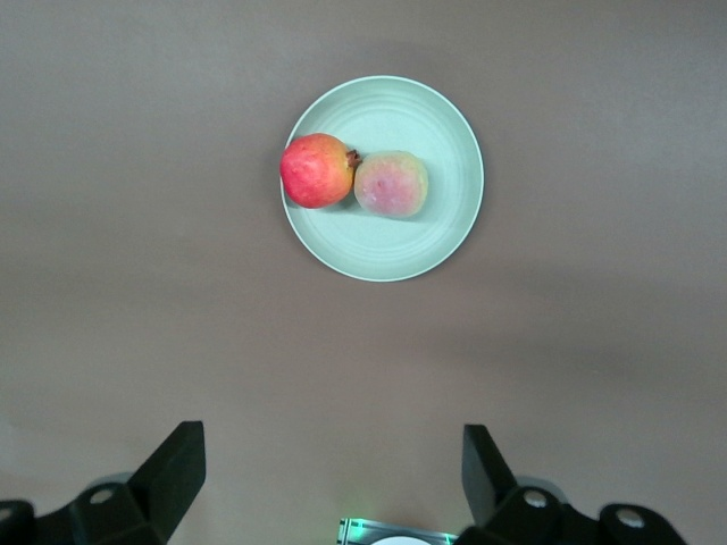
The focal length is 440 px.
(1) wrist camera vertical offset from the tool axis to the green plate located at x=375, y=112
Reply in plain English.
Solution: To bring the jaws onto the green plate located at x=375, y=112 vertically in the wrist view, the gripper should travel 7.9 inches up.
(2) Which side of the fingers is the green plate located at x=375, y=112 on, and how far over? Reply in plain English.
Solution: Seen from the wrist camera, the green plate located at x=375, y=112 is offset from the fingertips by 1.0 inches to the right.
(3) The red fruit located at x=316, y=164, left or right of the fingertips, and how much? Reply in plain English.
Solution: The side-to-side move that centers the gripper on the red fruit located at x=316, y=164 is 1.4 inches to the left.
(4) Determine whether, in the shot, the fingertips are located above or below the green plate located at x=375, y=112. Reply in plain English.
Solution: In the shot, the fingertips are below the green plate located at x=375, y=112.
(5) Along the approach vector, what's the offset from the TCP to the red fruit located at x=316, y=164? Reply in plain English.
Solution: The along-axis distance from the fingertips to the red fruit located at x=316, y=164 works out to 11.3 inches.
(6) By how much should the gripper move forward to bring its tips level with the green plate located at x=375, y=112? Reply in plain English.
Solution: The fingertips would come level with the green plate located at x=375, y=112 after a forward move of 13.9 inches.
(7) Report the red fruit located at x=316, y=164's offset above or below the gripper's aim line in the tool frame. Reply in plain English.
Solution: In the gripper's frame, the red fruit located at x=316, y=164 sits relative to its pointing line, up or down, at 5.4 inches up.
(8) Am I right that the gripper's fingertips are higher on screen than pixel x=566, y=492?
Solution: Yes.
